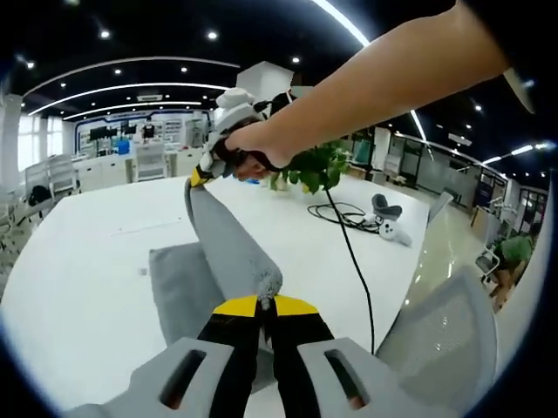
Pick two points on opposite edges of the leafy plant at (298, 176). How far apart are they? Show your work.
Actual span ≈ 37.4 cm
Edges: (270, 187), (347, 158)
Apparent span = √((347 − 270)² + (187 − 158)²) = 82 px
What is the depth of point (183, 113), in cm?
516.8
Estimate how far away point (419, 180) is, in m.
4.93
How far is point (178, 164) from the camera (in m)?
2.41
